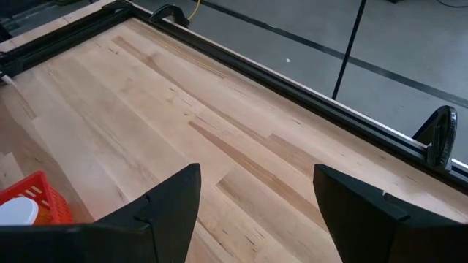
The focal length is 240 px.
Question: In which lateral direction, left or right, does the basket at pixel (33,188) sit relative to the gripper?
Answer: To reach the basket at pixel (33,188), the hand has to go left.

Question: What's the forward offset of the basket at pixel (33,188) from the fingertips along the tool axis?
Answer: The forward offset of the basket at pixel (33,188) from the gripper's fingertips along the approach axis is 5.5 inches.

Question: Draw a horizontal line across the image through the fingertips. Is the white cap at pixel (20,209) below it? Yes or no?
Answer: Yes.

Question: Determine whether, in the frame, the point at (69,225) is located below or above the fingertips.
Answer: In the frame, the point at (69,225) is below the fingertips.

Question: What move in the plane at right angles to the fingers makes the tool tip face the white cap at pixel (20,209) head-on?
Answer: The gripper is lined up with the white cap at pixel (20,209) once it moves 9.2 inches left and 4.0 inches down.

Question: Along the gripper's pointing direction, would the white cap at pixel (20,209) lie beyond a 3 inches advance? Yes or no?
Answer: yes

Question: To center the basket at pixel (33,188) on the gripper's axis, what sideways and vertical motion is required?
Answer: To line the gripper up with the basket at pixel (33,188) in its own frame, it should move 10.0 inches left and 4.1 inches down.

